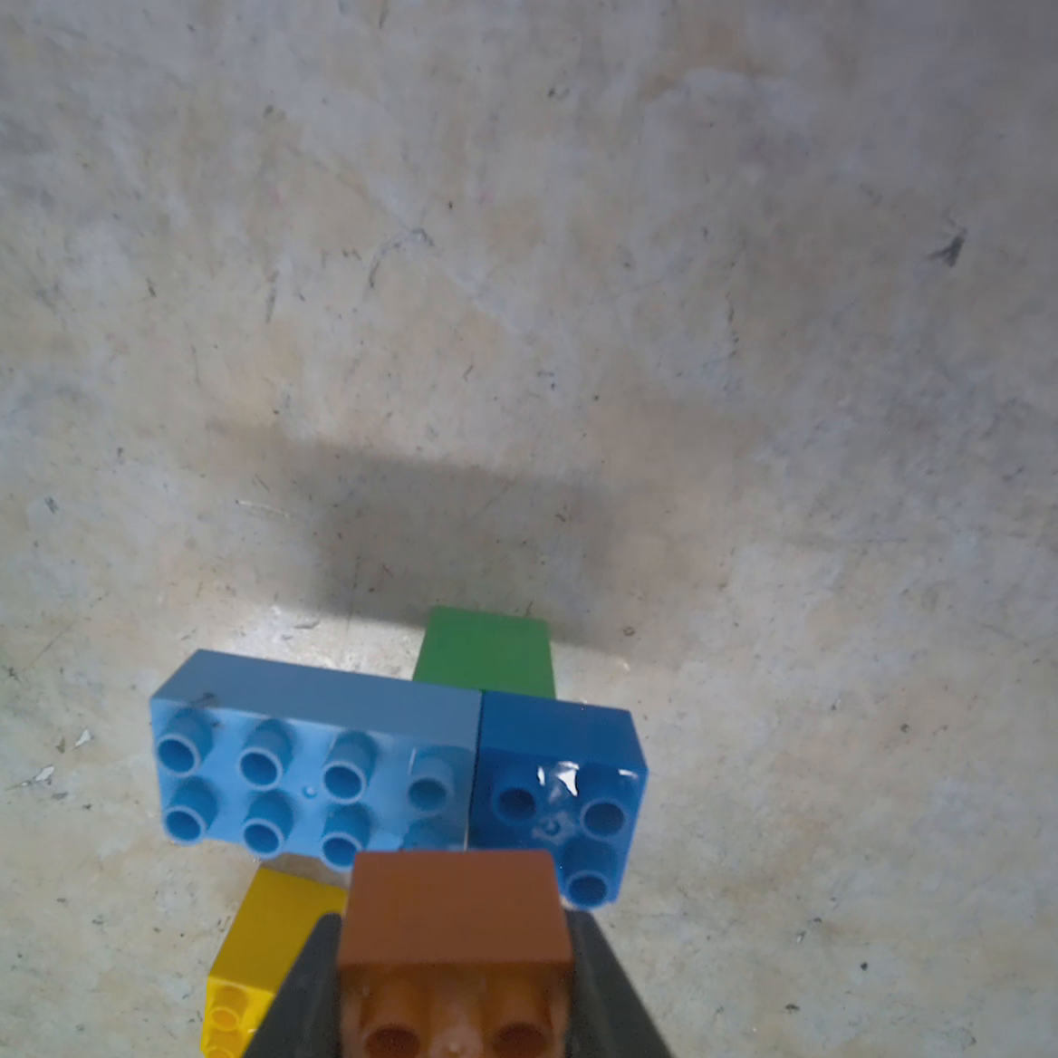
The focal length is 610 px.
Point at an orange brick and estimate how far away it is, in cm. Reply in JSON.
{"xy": [452, 893], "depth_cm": 8.8}
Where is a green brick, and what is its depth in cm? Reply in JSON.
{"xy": [486, 653], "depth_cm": 15.2}
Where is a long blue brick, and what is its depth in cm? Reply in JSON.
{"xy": [306, 762], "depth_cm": 12.1}
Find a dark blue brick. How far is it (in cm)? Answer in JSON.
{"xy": [558, 799], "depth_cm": 12.0}
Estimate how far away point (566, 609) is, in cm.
16.8
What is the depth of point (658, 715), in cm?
17.6
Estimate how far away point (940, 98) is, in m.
0.123
